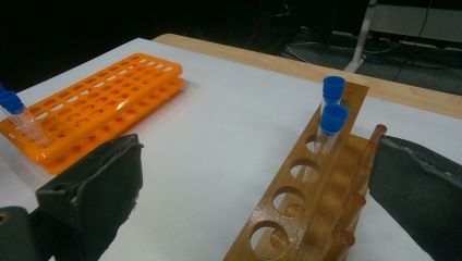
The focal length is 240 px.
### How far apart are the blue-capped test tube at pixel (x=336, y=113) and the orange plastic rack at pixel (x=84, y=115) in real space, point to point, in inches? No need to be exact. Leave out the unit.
12

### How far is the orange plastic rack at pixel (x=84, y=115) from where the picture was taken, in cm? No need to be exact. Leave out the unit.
31

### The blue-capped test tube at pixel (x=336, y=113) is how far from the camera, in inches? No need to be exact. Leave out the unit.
6

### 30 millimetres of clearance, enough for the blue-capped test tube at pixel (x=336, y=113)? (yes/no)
yes

